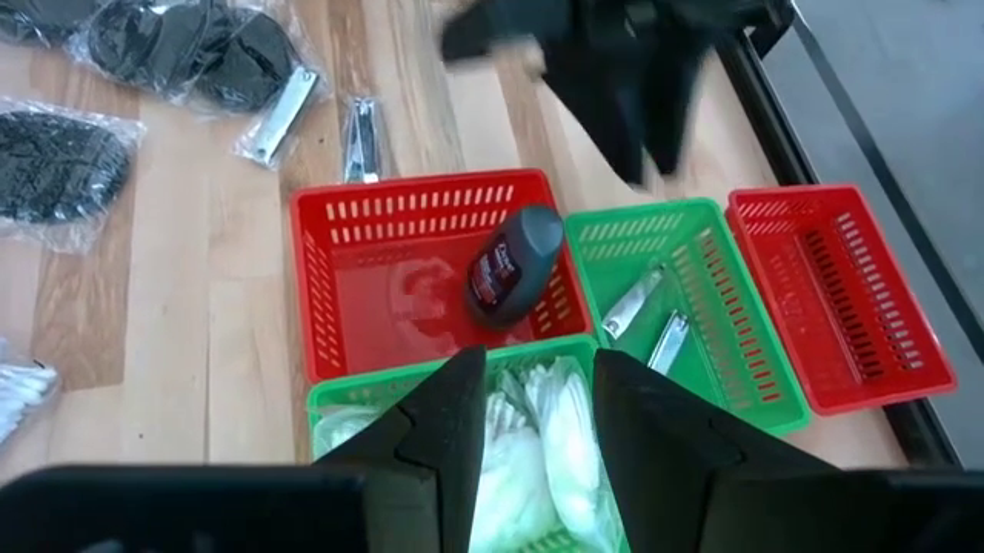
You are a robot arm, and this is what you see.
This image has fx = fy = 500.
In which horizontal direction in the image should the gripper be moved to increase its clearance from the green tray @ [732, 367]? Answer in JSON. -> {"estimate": "left"}
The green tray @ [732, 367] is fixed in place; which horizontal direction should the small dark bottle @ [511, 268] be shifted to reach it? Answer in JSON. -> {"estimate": "right"}
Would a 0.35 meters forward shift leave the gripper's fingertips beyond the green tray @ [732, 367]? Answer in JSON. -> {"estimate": true}
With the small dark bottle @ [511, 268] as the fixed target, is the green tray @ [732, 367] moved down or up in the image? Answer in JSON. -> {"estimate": "up"}
